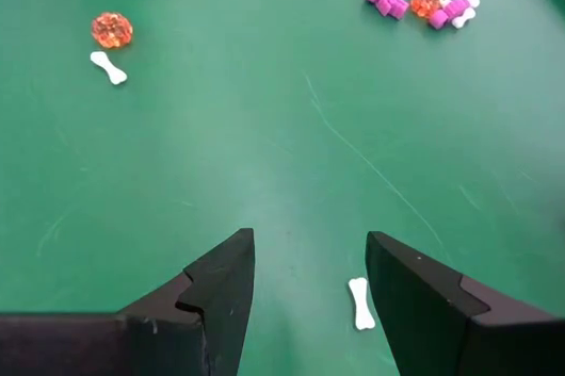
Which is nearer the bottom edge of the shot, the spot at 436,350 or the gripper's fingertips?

the spot at 436,350

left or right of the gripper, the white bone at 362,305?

right

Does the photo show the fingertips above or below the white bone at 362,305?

above

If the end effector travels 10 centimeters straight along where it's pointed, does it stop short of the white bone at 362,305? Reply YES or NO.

NO

